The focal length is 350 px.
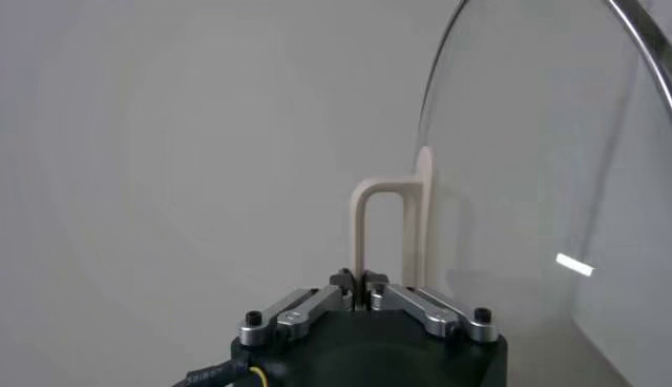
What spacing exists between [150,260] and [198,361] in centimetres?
21.2

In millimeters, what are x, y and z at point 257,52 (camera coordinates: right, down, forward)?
(-120, -212, 504)

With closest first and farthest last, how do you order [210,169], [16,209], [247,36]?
[247,36], [210,169], [16,209]

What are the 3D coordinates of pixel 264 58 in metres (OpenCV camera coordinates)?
(-0.111, -0.203, 0.505)

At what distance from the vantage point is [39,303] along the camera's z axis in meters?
0.67

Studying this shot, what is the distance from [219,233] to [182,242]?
74mm

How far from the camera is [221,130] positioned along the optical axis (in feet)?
1.77

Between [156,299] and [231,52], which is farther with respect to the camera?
[156,299]

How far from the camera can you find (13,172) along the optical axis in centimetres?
60.9

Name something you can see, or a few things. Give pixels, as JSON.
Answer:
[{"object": "matt cream plastic handle", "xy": [358, 226]}]

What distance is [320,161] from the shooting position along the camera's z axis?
1.746 ft

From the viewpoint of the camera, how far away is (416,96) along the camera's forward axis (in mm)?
493

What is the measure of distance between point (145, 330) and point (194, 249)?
8.24 inches

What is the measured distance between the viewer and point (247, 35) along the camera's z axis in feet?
1.64

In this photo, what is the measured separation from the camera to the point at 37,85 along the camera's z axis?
56.6 centimetres

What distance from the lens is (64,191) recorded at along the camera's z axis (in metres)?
0.60

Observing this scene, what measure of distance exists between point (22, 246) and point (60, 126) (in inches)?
10.06

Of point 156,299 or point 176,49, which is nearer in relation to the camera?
point 176,49
